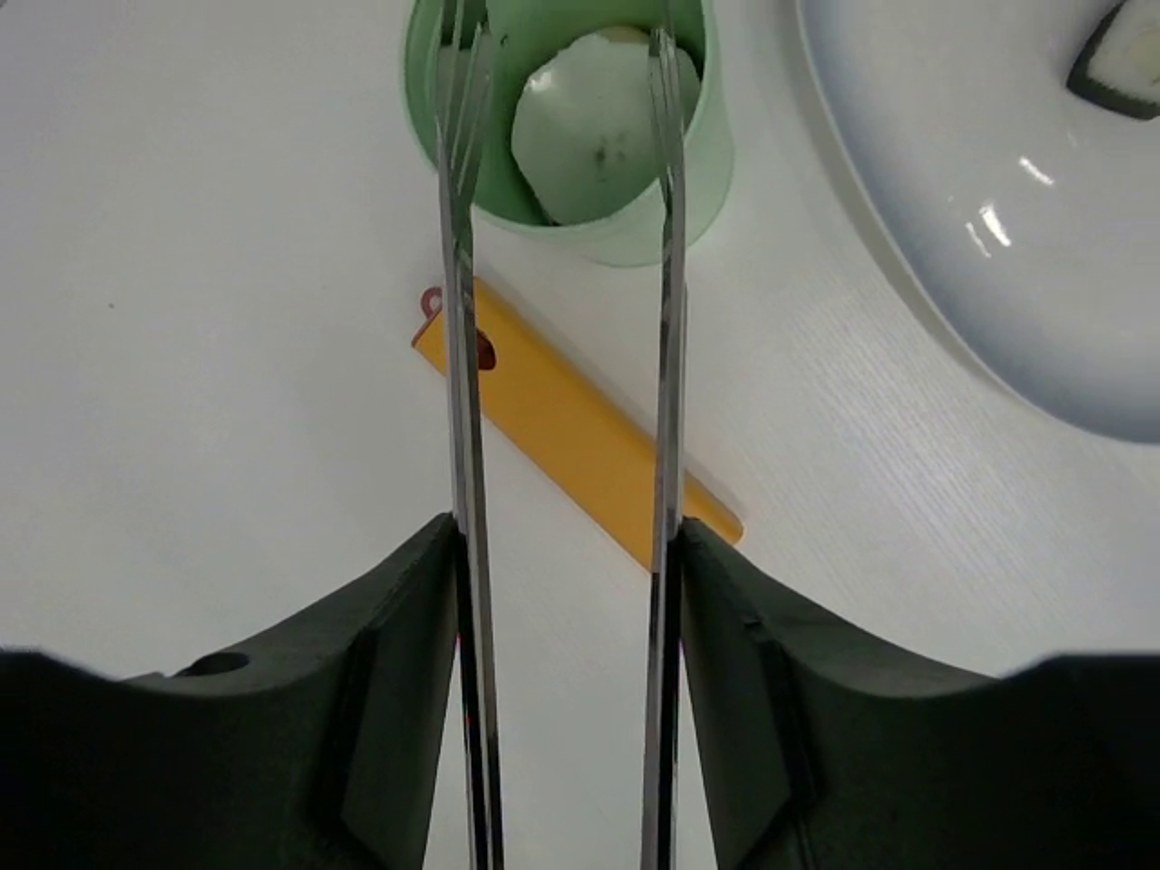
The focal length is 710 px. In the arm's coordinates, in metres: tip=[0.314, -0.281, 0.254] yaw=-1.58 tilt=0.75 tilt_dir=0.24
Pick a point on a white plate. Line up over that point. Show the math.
White plate: pixel (1012, 191)
Where the gripper would land: (677, 417)
Gap right in the image ≈ 0.151 m
Gap up in the image ≈ 0.110 m
Image right, in the arm's axes = (cos(yaw), sin(yaw)) = (cos(-1.58), sin(-1.58)) = (-0.009, -1.000)
Image up, in the arm's axes = (-sin(yaw), cos(yaw)) = (1.000, -0.009)
Move = gap right * image right + gap up * image up = 0.151 * (-0.009, -1.000) + 0.110 * (1.000, -0.009) = (0.109, -0.152) m
Target = tip + move = (0.314, -0.281) + (0.109, -0.152) = (0.423, -0.433) m
Length of the move = sqrt(0.109^2 + (-0.152)^2) = 0.187 m
Already lined up (within 0.02 m)? 0.187 >= 0.02, so no
